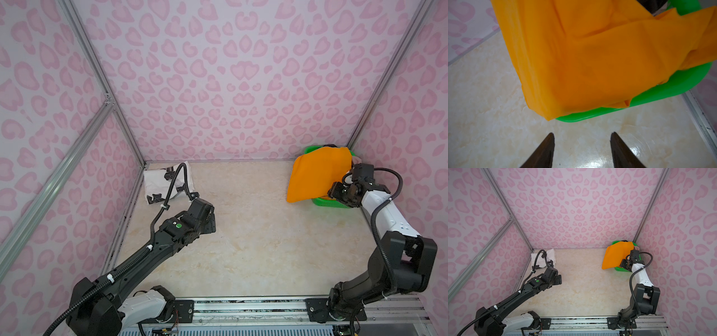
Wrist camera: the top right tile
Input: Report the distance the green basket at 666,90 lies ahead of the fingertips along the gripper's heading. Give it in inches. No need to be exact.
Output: 2 in more.
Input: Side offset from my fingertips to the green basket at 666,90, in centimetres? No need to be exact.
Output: Should be 11 cm to the right.
